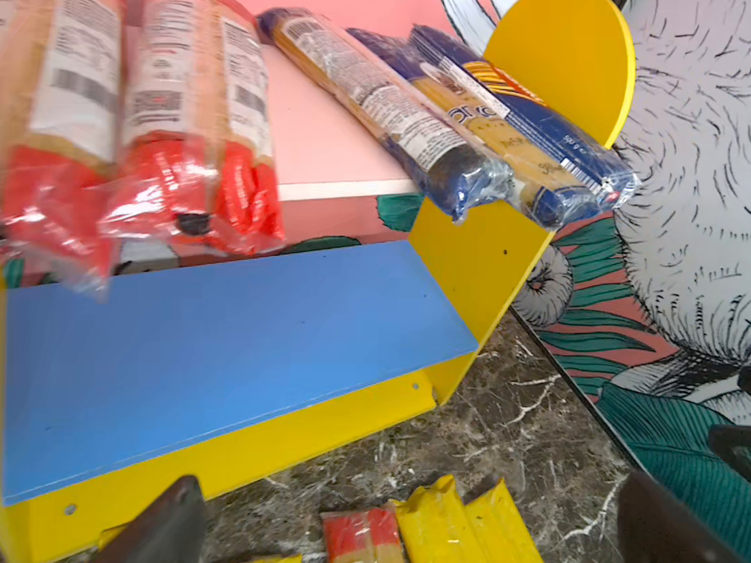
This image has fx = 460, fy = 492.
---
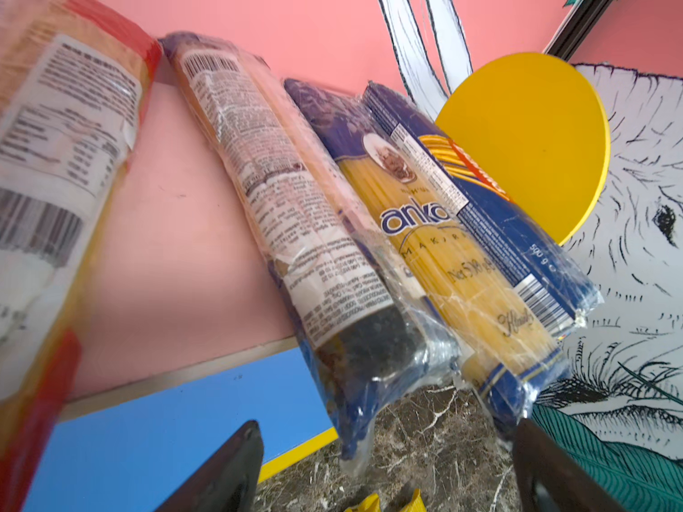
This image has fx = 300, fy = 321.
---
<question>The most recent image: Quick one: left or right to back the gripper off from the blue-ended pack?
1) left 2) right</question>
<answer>1) left</answer>
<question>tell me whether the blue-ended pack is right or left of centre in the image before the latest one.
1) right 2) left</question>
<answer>1) right</answer>
